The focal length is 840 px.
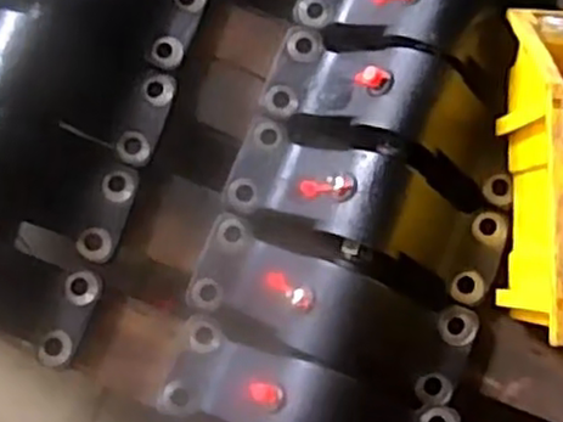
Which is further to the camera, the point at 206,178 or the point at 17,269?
the point at 206,178

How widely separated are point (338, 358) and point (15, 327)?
257 mm

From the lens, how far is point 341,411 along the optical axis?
0.598 metres

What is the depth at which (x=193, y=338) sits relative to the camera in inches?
26.03

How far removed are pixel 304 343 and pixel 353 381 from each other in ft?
0.148

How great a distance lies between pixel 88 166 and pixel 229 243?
13.0 cm

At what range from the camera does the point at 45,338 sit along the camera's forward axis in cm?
65.3

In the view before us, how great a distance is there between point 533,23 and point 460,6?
0.056m

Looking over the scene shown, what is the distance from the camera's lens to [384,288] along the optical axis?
617mm

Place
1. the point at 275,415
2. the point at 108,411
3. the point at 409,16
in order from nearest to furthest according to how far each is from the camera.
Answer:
1. the point at 275,415
2. the point at 409,16
3. the point at 108,411

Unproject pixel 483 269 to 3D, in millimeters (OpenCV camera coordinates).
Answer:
(161, 46, 674)

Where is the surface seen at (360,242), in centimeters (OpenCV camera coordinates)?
(5.8, 2.3, 61.5)

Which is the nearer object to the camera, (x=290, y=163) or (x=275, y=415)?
(x=275, y=415)

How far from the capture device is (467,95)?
64.1 cm

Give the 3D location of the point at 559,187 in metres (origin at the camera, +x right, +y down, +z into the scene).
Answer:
(0.185, -0.015, 0.563)

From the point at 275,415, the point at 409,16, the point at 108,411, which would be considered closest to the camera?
the point at 275,415

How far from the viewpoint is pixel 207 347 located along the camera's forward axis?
2.161 feet

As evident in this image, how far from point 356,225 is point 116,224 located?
0.197 metres

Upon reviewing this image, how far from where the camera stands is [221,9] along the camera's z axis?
2.344 feet

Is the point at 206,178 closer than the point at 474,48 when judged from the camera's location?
No

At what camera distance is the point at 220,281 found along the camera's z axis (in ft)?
2.214

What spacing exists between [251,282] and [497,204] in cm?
20.7

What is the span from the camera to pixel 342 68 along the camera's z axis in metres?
0.670
